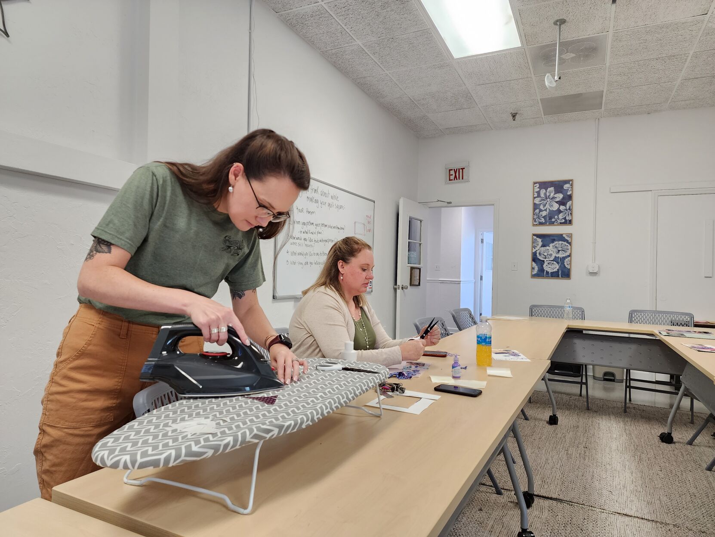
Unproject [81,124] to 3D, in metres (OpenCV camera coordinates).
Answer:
(-1.22, -0.64, 2.00)

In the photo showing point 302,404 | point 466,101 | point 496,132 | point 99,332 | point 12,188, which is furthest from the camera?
point 496,132

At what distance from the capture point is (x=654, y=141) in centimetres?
491

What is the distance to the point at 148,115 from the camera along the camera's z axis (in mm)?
2215

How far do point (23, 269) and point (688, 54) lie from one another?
15.5 feet

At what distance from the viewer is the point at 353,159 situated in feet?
14.5

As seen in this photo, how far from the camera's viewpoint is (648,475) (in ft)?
8.05

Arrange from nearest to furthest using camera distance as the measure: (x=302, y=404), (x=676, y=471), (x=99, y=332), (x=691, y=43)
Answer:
1. (x=302, y=404)
2. (x=99, y=332)
3. (x=676, y=471)
4. (x=691, y=43)

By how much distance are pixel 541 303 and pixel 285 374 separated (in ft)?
16.2

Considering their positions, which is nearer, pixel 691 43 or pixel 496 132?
pixel 691 43

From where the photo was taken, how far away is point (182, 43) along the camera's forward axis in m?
2.52

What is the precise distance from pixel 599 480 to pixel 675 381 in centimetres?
207

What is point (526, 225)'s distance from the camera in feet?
18.1

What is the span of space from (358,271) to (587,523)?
1491 mm

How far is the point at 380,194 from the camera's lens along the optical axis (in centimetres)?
501

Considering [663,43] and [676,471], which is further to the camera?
[663,43]

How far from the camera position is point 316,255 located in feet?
12.7

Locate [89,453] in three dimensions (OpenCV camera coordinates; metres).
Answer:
(-0.61, 0.42, 1.01)

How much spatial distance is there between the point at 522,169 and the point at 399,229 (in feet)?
5.68

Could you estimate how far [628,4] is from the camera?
2973mm

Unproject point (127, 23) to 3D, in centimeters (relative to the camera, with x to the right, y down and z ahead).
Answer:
(-112, -119, 218)

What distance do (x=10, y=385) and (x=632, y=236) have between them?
5.54 m
